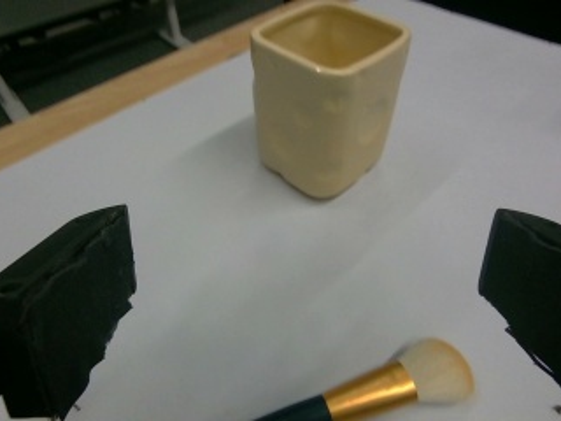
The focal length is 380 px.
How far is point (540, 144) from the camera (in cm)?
33.4
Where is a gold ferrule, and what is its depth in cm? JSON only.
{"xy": [381, 390], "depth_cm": 19.1}
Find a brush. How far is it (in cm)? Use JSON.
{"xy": [425, 376], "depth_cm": 19.2}
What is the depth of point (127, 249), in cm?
8.6
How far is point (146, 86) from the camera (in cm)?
44.7
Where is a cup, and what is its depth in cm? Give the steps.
Position in the image: (330, 49)
Endpoints: (254, 83), (391, 114)
Size in the image = √((391 - 254)² + (114 - 83)²) = 140 px
Actual size ≈ 9.8 cm
Distance = focal length × actual size / size in the image = 380 × 9.8 / 140 = 26.6 cm
